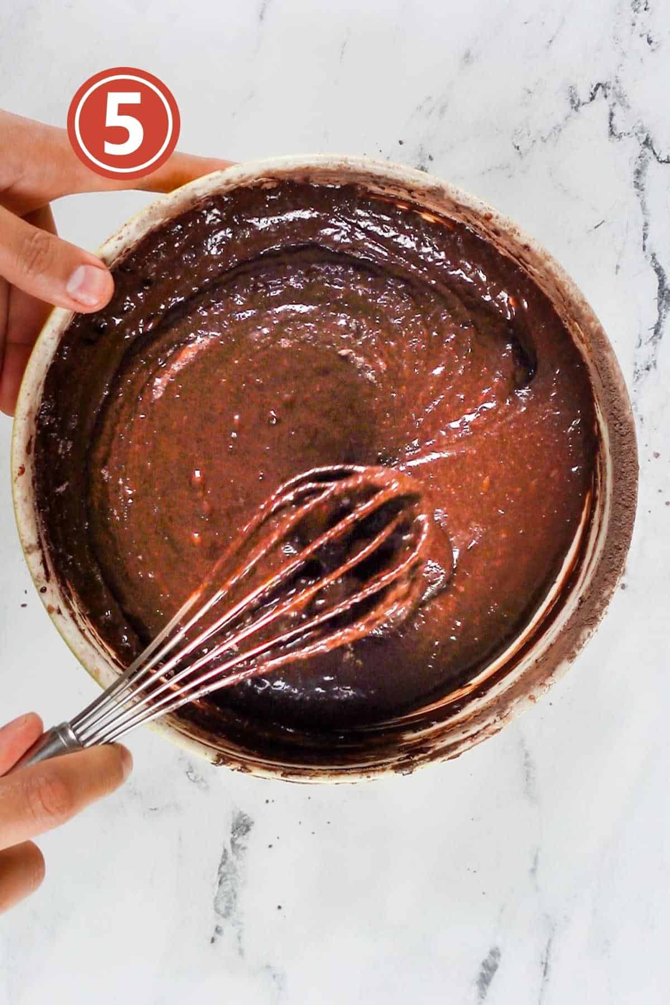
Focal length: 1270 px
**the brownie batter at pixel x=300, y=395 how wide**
18.2 centimeters

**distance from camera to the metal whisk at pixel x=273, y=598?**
43.0 centimeters

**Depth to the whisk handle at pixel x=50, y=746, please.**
40.4 centimeters

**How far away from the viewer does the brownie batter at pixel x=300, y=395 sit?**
41.6 centimeters

